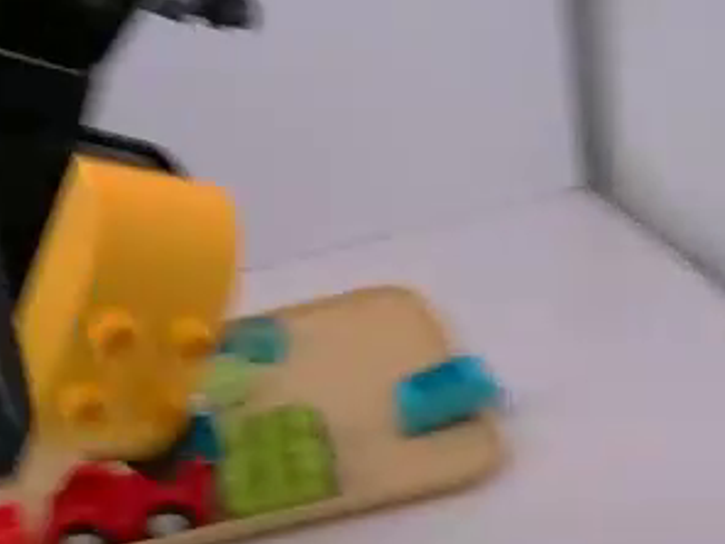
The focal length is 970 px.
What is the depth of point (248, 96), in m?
0.811
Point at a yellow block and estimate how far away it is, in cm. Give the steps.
Location: (131, 283)
Opposite edges: (76, 449), (167, 174)
Apparent size = sqrt((167 - 76)^2 + (449 - 174)^2) = 290 px
Actual size: about 5.3 cm
Depth = focal length * actual size / apparent size = 970 * 5.3 / 290 = 17.7 cm
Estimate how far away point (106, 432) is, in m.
0.178
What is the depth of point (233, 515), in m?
0.521
